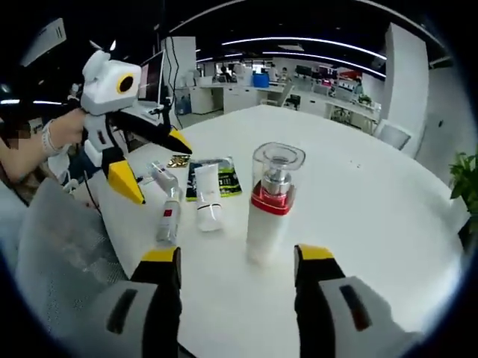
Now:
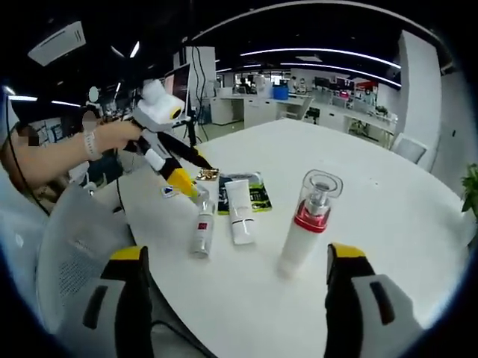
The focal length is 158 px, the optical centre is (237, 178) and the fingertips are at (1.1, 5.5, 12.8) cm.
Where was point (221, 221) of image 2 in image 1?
[190, 208]
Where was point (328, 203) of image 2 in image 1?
[289, 179]
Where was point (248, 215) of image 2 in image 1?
[215, 200]
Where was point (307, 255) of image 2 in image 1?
[273, 241]
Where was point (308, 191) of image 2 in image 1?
[263, 166]
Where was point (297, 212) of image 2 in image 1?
[254, 193]
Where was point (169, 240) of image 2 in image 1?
[137, 229]
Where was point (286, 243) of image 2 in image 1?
[248, 228]
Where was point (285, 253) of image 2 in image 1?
[249, 240]
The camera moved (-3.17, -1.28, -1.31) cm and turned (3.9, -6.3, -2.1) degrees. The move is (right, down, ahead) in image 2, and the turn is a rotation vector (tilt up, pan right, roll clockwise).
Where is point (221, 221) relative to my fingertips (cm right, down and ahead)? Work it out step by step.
Match in image 1: (190, 208)
Lens distortion: too large to triangulate
Estimated depth ≈ 31.1 cm
Right of the camera ≈ -3.3 cm
Down from the camera ≈ 8.9 cm
From the fingertips = (right, down, depth) - fingertips = (-3.3, 8.9, 31.1) - (1.1, 5.5, 12.8) = (-4.4, 3.4, 18.3) cm
Between the fingers? no
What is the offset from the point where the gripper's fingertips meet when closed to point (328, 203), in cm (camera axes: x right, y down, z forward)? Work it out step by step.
Match in image 1: (289, 179)
Lens distortion: too large to triangulate
Estimated depth ≈ 13.7 cm
Right of the camera ≈ 9.0 cm
Down from the camera ≈ 2.5 cm
From the fingertips = (right, down, depth) - fingertips = (9.0, 2.5, 13.7) - (1.1, 5.5, 12.8) = (7.9, -3.0, 0.9) cm
Between the fingers? no
